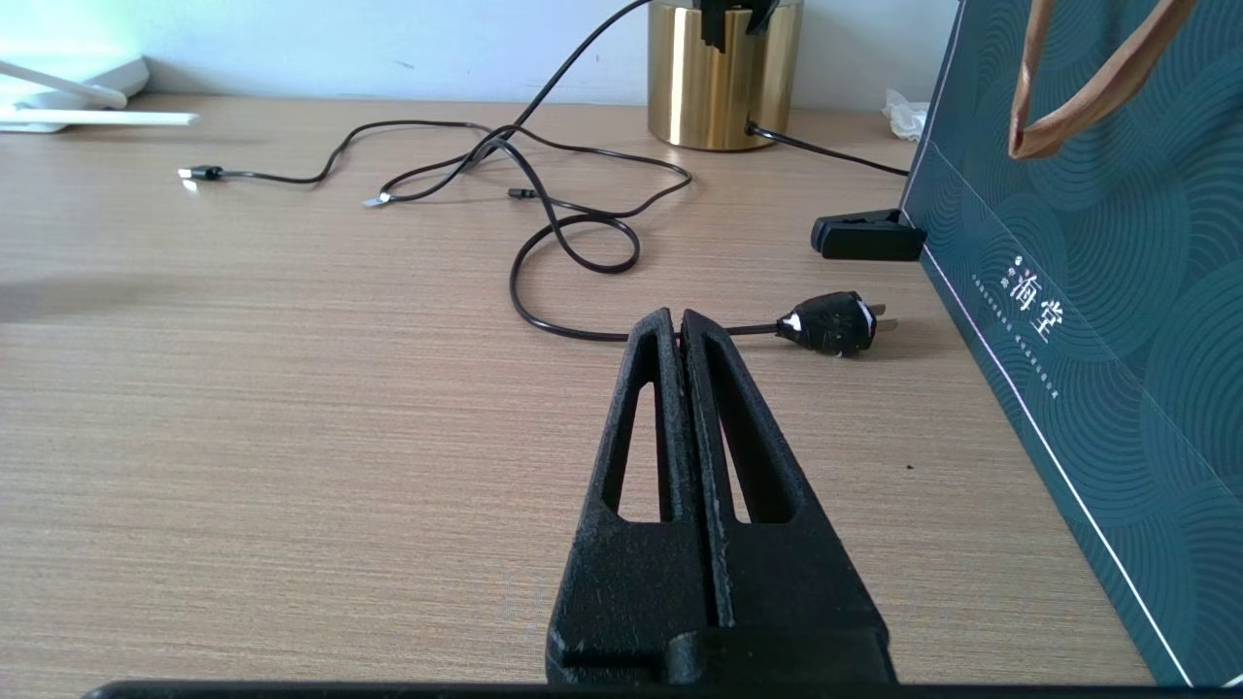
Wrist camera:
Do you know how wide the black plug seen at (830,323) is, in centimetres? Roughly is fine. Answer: That'd be about 3 cm.
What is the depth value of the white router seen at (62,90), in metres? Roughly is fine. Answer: Roughly 0.51 m.
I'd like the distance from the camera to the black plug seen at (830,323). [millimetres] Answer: Close to 295 mm.
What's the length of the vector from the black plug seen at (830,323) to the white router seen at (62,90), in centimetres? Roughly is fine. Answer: ~64 cm
